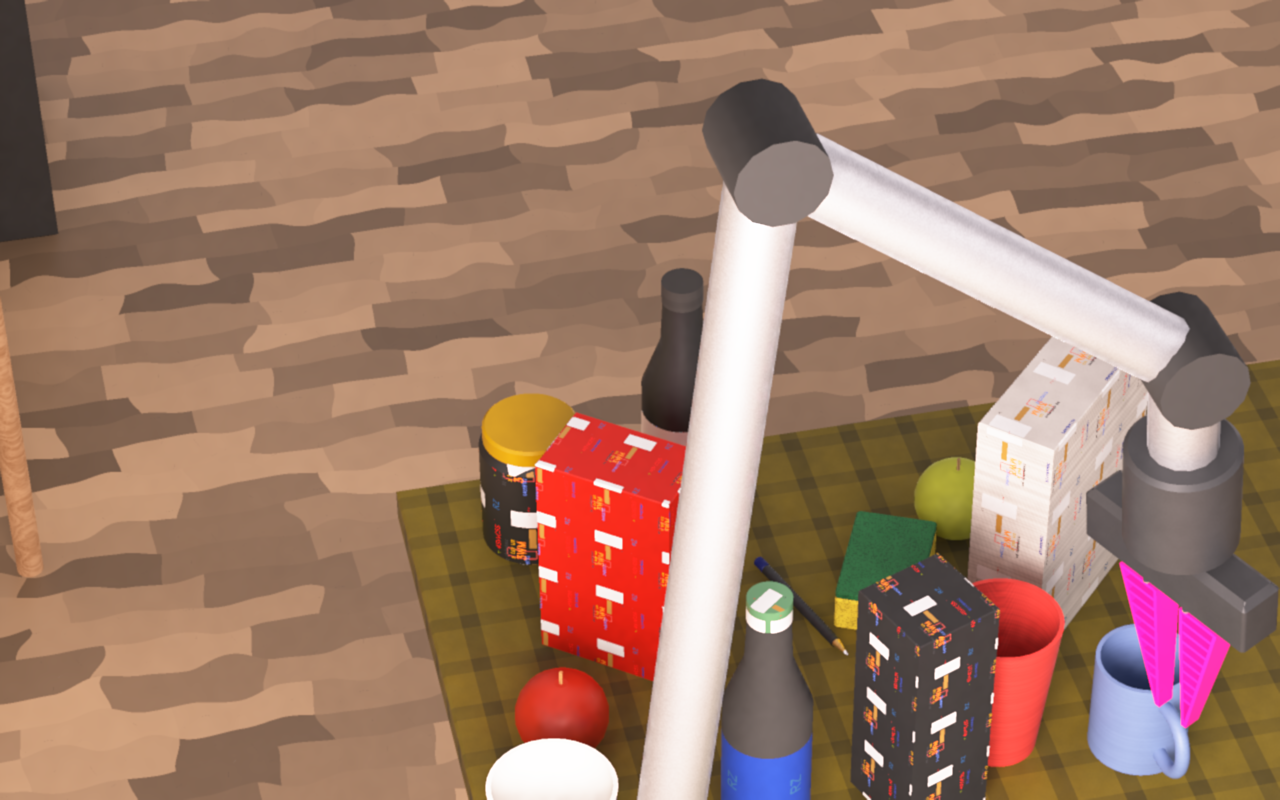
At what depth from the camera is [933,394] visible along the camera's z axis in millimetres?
3938

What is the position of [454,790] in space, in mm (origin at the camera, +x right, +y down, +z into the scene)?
(-185, 390, 3469)

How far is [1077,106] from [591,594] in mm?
2061

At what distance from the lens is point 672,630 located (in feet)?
6.70

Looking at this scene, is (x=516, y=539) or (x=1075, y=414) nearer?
(x=1075, y=414)

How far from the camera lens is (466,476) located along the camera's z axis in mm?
3836

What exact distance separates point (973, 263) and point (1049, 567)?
0.58 m

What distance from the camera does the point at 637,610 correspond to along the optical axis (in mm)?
2449

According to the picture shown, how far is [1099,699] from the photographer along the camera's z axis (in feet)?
7.85

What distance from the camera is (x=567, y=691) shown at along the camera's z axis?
2.40m

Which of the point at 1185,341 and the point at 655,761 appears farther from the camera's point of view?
the point at 655,761

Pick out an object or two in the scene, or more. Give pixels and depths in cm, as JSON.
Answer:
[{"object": "box", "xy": [1050, 472], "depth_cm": 237.5}, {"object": "bottle", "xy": [767, 707], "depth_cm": 224.6}]

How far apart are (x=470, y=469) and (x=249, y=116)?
74.6 centimetres

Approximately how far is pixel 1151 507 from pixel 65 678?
1.80 m

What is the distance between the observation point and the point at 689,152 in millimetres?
4303

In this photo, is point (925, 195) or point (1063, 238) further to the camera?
point (1063, 238)

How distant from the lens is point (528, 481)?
8.276ft

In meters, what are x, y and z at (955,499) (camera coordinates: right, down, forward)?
(0.233, 0.073, 2.562)
